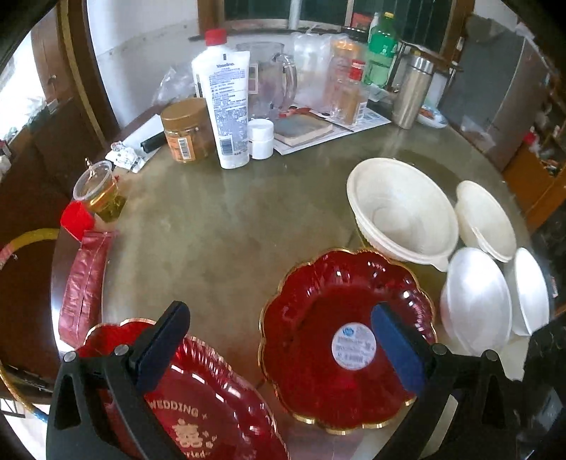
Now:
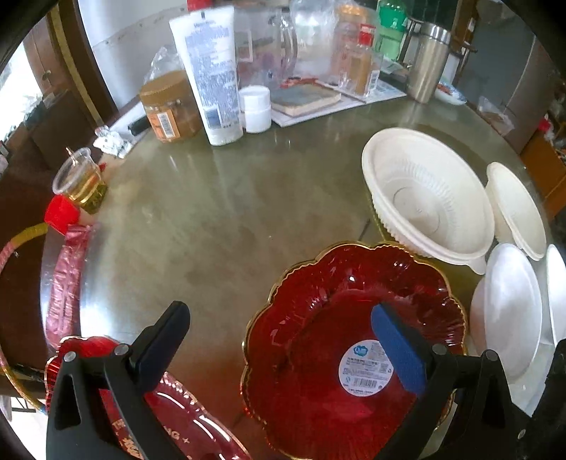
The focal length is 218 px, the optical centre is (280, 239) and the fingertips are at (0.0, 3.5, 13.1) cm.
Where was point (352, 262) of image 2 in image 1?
[339, 263]
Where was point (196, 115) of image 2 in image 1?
[210, 141]
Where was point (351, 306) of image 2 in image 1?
[339, 297]
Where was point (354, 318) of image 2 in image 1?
[342, 306]
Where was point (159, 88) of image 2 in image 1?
[179, 115]
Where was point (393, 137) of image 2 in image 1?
[373, 166]
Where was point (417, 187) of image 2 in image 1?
[393, 207]
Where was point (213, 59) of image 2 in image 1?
[230, 96]
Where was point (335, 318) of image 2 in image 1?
[327, 306]
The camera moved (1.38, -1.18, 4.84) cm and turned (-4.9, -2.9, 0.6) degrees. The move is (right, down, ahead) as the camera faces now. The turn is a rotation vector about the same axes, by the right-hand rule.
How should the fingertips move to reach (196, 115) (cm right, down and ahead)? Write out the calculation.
Match in image 1: (210, 141)
Lens distortion: too large to triangulate
Depth by eye ≈ 21.3 cm
Right of the camera ≈ -9.9 cm
Down from the camera ≈ -14.6 cm
From the fingertips = (right, down, depth) − fingertips = (-9.9, -14.6, 21.3) − (0.0, 3.5, 13.1) = (-9.9, -18.1, 8.2) cm
Between the fingers? no
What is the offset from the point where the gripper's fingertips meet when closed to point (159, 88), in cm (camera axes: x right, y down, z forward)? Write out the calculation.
Match in image 1: (179, 115)
Lens distortion: too large to triangulate
Depth by eye ≈ 16.5 cm
Right of the camera ≈ -13.1 cm
Down from the camera ≈ -16.2 cm
From the fingertips = (right, down, depth) − fingertips = (-13.1, -16.2, 16.5) − (0.0, 3.5, 13.1) = (-13.1, -19.7, 3.4) cm
Between the fingers? no
